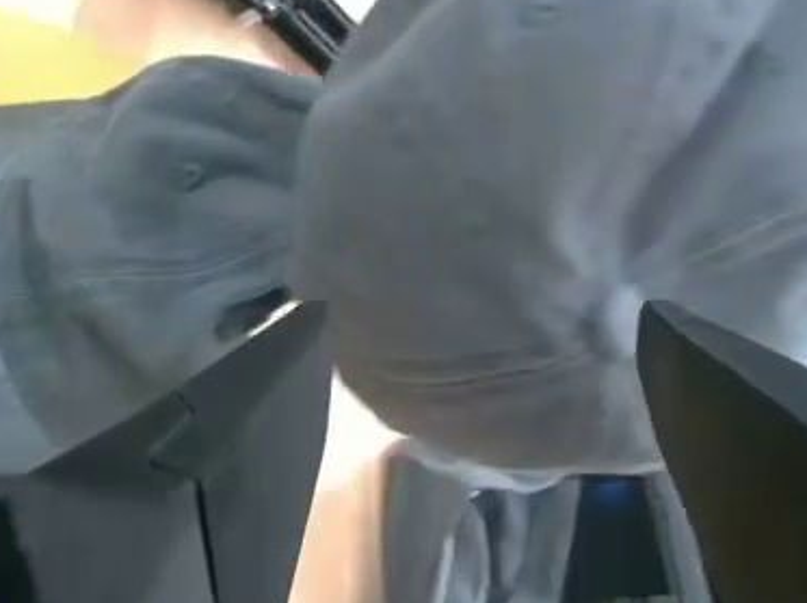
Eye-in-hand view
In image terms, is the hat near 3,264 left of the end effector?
Yes
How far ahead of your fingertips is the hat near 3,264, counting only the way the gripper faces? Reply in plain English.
To be level with the hat near 3,264, the gripper must still advance 0.105 m.
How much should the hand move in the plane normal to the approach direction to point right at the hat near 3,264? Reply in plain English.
The alignment correction needed for the hat near 3,264 in the gripper frame is 0.138 m left and 0.034 m down.
